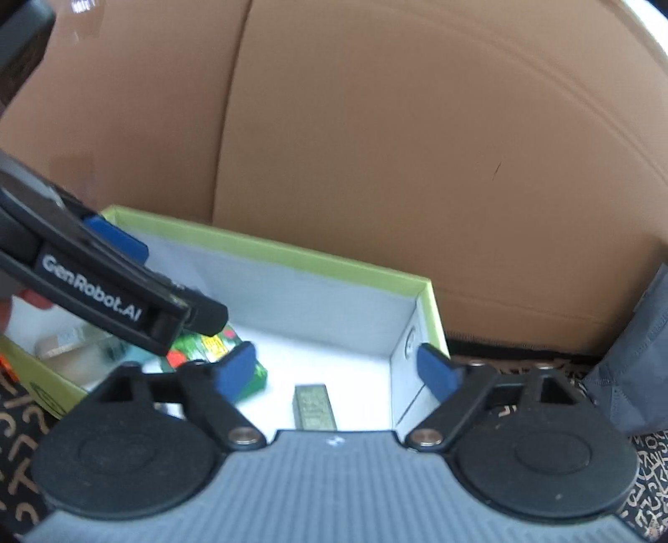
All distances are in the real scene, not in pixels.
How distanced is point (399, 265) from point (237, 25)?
0.746 feet

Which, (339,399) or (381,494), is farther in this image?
(339,399)

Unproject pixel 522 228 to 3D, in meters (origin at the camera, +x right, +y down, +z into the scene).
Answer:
(0.164, -0.036, 0.235)

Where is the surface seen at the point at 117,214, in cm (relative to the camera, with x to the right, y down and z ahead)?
(-18.1, -4.5, 20.7)

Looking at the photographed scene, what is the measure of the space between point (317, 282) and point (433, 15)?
0.216 m

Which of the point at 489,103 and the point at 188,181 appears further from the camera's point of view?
the point at 188,181

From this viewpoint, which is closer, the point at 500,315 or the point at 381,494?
the point at 381,494

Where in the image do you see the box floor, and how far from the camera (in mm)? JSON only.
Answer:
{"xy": [334, 355], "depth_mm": 251}

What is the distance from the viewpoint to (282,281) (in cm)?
22.6

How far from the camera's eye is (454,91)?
0.597ft

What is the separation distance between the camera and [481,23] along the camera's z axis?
0.498 feet

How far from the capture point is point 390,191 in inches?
8.70

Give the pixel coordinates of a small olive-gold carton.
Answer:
[315, 407]

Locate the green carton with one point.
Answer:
[259,378]

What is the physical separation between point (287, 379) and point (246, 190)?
0.483ft

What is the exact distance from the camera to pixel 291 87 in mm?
182

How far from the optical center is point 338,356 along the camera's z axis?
25.1 centimetres

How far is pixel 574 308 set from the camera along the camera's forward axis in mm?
285

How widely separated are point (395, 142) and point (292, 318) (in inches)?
6.04

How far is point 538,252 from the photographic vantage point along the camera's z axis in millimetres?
246
